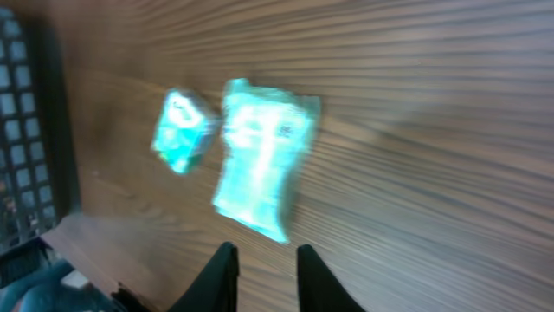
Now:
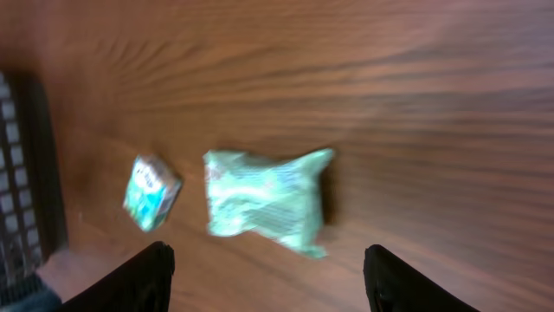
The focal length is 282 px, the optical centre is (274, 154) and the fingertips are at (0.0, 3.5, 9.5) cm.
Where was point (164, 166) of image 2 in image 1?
[202, 99]
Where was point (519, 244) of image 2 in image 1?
out of view
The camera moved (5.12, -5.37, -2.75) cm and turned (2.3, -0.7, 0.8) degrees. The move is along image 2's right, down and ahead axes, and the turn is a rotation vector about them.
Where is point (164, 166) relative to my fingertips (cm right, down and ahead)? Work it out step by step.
In image 1: (202, 99)
Lens distortion: small
Corrected for the turn = (202, 99) rotated by (-2.3, 0.7, -0.8) degrees = (205, 112)
Shift in y = 112 − 166 = -54 px
Pixels from centre = 112 − 154 = -42 px
Depth = (focal length × move down − pixels from centre × move ahead) / shift = (282 × (-5.37) − (-42) × (-2.75)) / (-54) = (-1514.34 − 115.5) / (-54) = -1629.84 / (-54) = 30.2 cm
Right of the camera = (x − centre x) × depth / focal length = (164 − 274) × 30.2 / 282 = -11.8 cm
Down from the camera = (y − centre y) × depth / focal length = (166 − 154) × 30.2 / 282 = 1.3 cm
Offset = (right, down, depth) − fingertips = (-11.8, 1.3, 30.2) − (0.0, 3.5, 9.5) = (-11.8, -2.2, 20.7) cm
Between the fingers? no
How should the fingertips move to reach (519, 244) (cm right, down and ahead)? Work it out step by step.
In image 1: out of view, so can't triangulate
Depth ≈ 15.5 cm
Right of the camera = (x − centre x) × depth / focal length = (519 − 274) × 15.5 / 282 = 13.5 cm
Down from the camera = (y − centre y) × depth / focal length = (244 − 154) × 15.5 / 282 = 4.9 cm
Offset = (right, down, depth) − fingertips = (13.5, 4.9, 15.5) − (0.0, 3.5, 9.5) = (13.5, 1.4, 6.0) cm
Between the fingers? no
